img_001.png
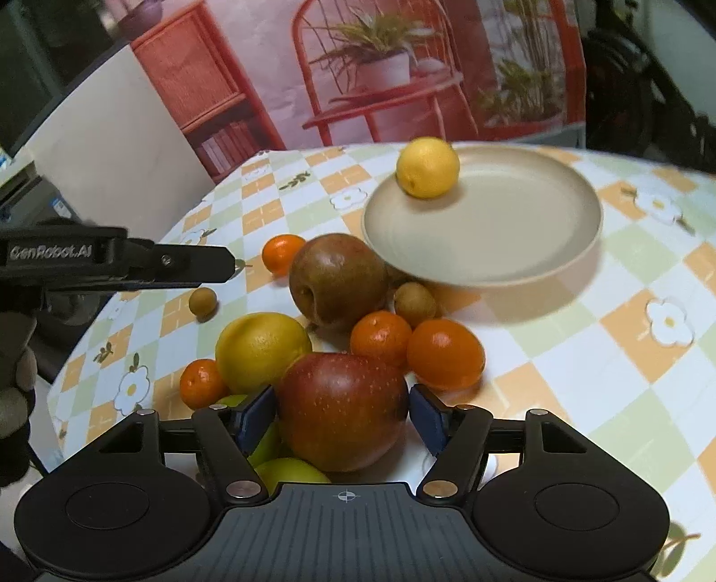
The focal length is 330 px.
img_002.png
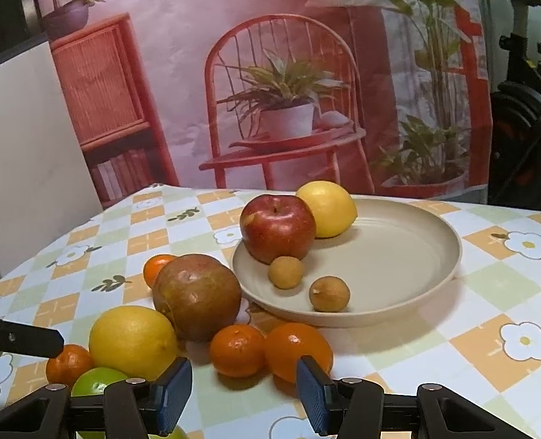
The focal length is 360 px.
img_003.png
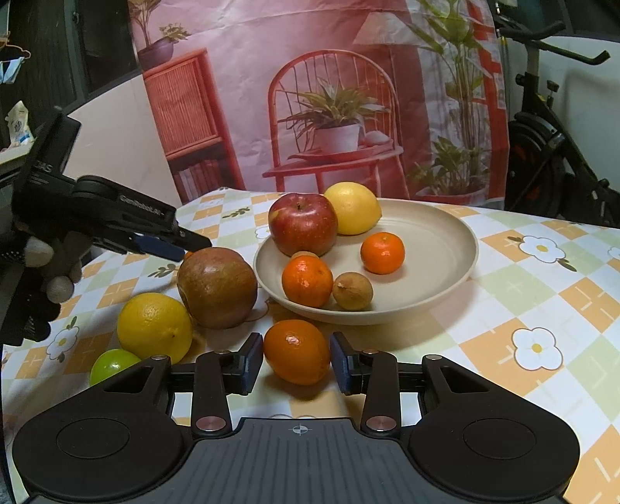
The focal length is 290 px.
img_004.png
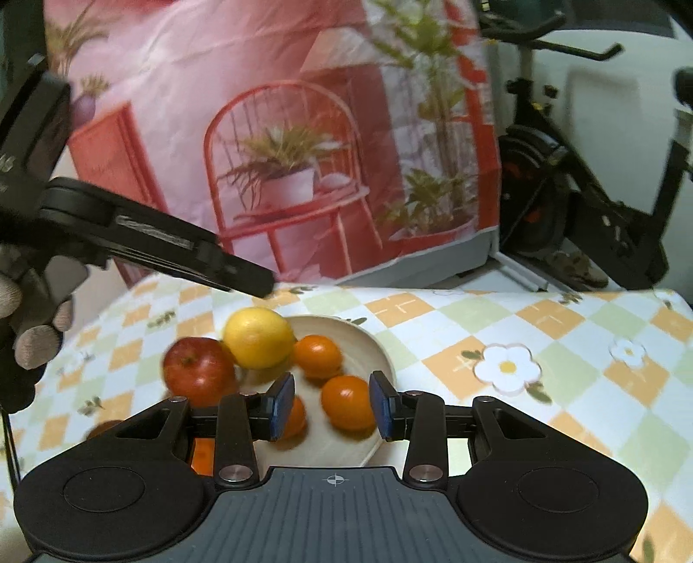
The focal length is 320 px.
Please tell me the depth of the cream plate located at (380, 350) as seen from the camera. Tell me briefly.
About 0.237 m.
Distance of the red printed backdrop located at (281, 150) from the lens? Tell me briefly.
0.744 m from the camera.
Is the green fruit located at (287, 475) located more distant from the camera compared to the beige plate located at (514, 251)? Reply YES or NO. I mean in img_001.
NO
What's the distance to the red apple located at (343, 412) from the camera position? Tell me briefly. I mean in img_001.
Close to 0.118 m.
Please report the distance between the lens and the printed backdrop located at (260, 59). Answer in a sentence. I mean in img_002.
It's about 0.872 m away.
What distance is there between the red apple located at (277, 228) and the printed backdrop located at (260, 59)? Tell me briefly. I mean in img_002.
roughly 0.708 m
